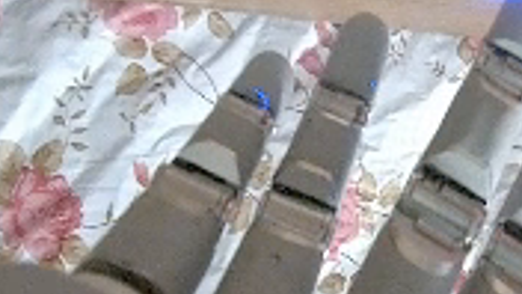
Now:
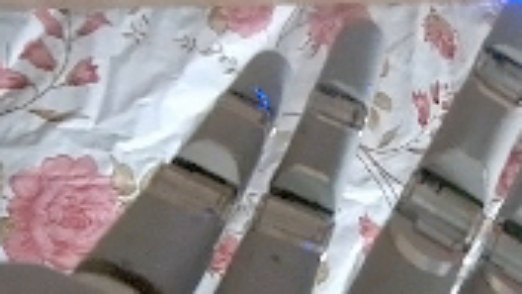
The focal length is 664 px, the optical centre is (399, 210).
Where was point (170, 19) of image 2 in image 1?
[425, 44]
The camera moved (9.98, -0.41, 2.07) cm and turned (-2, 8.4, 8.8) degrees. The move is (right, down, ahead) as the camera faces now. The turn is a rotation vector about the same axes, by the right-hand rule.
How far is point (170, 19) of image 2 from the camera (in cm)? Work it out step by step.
Match in image 1: (425, 44)
Lens distortion: small, but non-square pixels can throw off triangulation
Estimated depth ~ 52.1 cm
